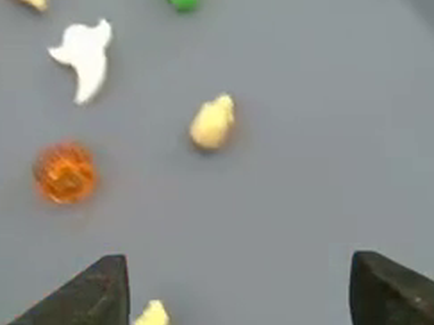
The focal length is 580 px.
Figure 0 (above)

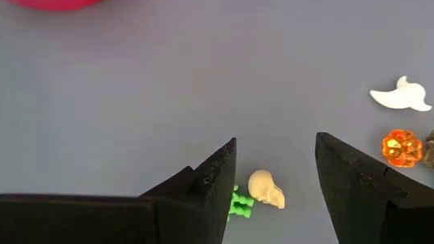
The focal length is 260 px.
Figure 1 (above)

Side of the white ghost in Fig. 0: left.
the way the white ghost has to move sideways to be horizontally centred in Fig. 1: left.
